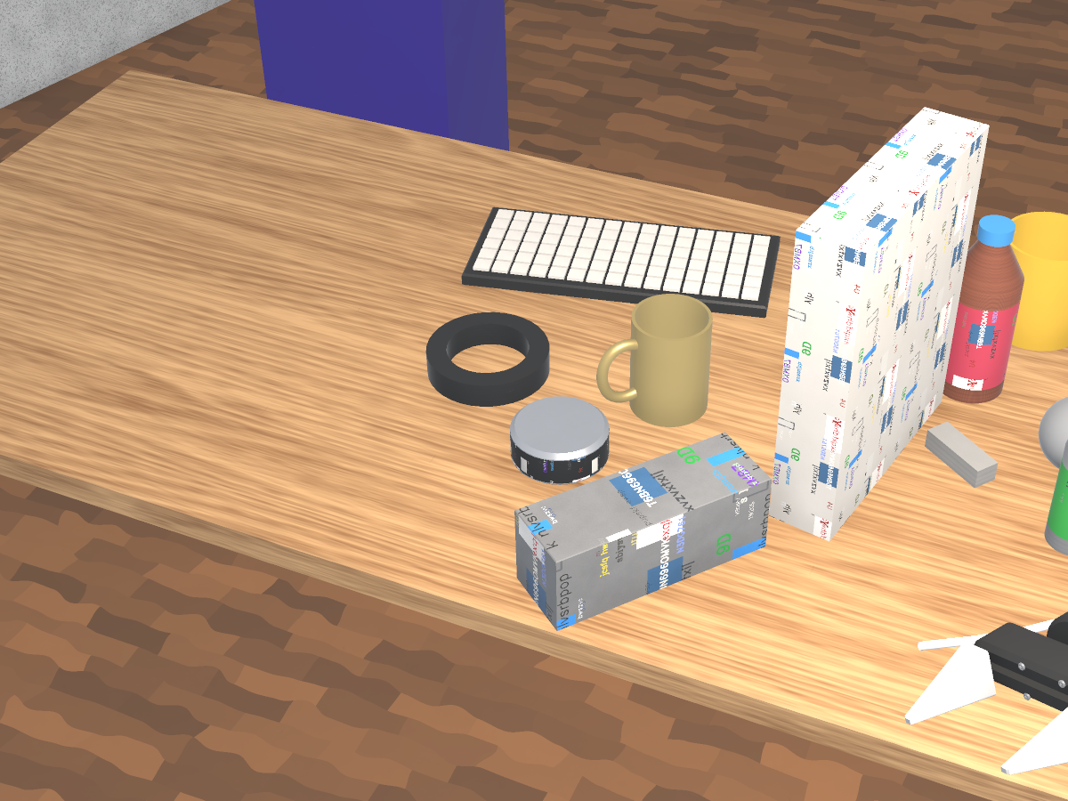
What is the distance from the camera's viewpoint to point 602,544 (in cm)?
122.1

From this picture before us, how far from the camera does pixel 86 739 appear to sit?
2.10m

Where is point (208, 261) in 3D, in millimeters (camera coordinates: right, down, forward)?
(-332, -142, 1666)

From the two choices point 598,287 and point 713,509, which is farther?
point 598,287

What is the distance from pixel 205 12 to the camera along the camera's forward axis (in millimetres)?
3798

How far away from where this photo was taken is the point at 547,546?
1.22 m

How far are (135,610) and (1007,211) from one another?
1760 millimetres

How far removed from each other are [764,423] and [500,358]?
256mm

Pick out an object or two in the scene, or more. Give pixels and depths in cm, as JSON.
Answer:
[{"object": "box", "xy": [641, 529], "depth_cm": 123.2}, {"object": "mug", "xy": [1042, 280], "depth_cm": 147.4}]

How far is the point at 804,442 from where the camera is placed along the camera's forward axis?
1.28 meters

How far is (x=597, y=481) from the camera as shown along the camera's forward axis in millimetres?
1275

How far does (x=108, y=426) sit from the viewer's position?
4.784ft

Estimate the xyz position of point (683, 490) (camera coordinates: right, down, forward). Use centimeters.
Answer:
(11.6, 7.0, 126.5)

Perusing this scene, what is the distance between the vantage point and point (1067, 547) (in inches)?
51.26

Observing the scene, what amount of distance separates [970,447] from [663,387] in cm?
26.5

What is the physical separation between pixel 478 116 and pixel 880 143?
955 mm

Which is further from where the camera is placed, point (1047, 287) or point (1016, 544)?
point (1047, 287)

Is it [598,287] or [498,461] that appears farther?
[598,287]
